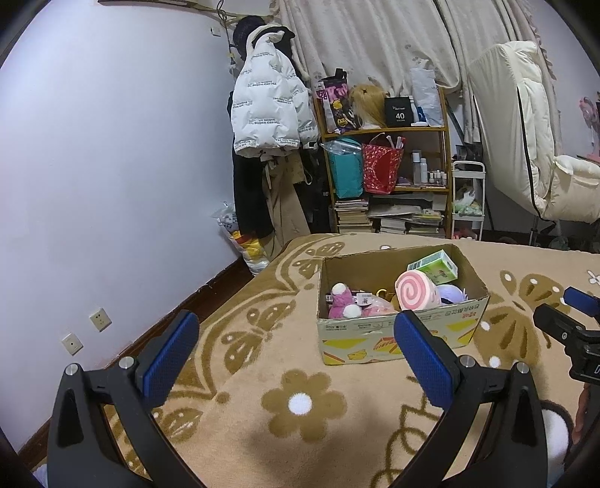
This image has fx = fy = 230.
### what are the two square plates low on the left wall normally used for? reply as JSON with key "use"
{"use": "plugging in electrical devices"}

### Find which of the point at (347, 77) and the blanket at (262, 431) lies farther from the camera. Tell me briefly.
The point at (347, 77) is more distant.

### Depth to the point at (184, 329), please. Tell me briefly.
86 mm from the camera.

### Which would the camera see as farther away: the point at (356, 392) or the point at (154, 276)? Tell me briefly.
Farther: the point at (154, 276)

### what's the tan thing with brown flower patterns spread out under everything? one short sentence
It's a blanket or bedspread.

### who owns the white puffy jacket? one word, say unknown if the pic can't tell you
Unknown

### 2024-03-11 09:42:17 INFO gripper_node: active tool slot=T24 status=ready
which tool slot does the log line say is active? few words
Tool slot T24

